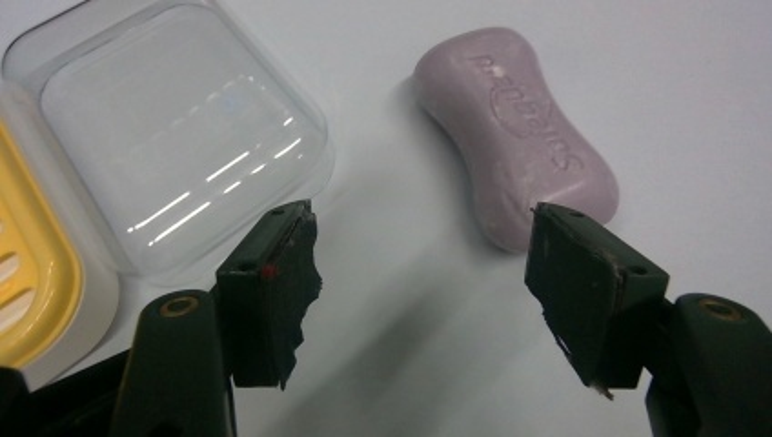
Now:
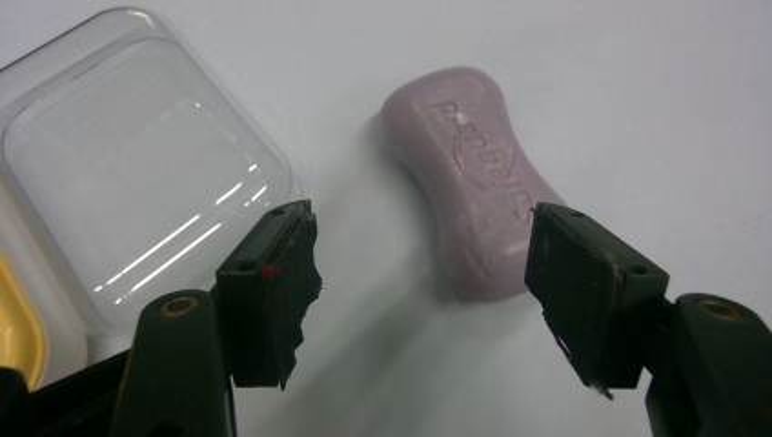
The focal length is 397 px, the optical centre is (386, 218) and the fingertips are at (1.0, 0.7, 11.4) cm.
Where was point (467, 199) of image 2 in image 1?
[504, 147]
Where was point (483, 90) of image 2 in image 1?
[518, 46]
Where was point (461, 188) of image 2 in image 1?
[498, 136]
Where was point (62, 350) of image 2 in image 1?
[97, 286]
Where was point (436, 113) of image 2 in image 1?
[472, 67]
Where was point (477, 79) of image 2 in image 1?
[512, 36]
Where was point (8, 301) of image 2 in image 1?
[50, 238]
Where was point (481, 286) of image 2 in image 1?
[519, 233]
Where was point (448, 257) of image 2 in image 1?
[483, 207]
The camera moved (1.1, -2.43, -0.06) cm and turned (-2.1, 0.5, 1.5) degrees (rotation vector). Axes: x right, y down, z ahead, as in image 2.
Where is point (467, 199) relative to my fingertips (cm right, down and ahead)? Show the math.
Same point in image 1: (504, 147)
Lens distortion: small
Corrected for the turn = (504, 147) rotated by (2.1, -0.5, -1.5) degrees = (499, 129)
Shift in y = 129 - 199 = -70 px
Pixels from centre = 129 - 218 = -89 px
Depth = (focal length × move down - pixels from centre × move ahead) / shift = (397 × (-2.43) - (-89) × (-0.06)) / (-70) = (-964.71 - 5.34) / (-70) = -970.05 / (-70) = 13.9 cm
Right of the camera = (x - centre x) × depth / focal length = (467 - 386) × 13.9 / 397 = 2.8 cm
Down from the camera = (y - centre y) × depth / focal length = (199 - 218) × 13.9 / 397 = -0.7 cm
Offset = (right, down, depth) - fingertips = (2.8, -0.7, 13.9) - (1.0, 0.7, 11.4) = (1.8, -1.4, 2.5) cm
Between the fingers? no
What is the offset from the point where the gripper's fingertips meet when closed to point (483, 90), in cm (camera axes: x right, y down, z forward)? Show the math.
Same point in image 1: (518, 46)
Lens distortion: small
Corrected for the turn = (518, 46) rotated by (2.1, -0.5, -1.5) degrees = (512, 26)
Shift in y = 26 - 90 = -64 px
Pixels from centre = 26 - 218 = -192 px
Depth = (focal length × move down - pixels from centre × move ahead) / shift = (397 × (-2.43) - (-192) × (-0.06)) / (-64) = (-964.71 - 11.52) / (-64) = -976.23 / (-64) = 15.3 cm
Right of the camera = (x - centre x) × depth / focal length = (483 - 386) × 15.3 / 397 = 3.7 cm
Down from the camera = (y - centre y) × depth / focal length = (90 - 218) × 15.3 / 397 = -4.9 cm
Offset = (right, down, depth) - fingertips = (3.7, -4.9, 15.3) - (1.0, 0.7, 11.4) = (2.7, -5.6, 3.9) cm
Between the fingers? no
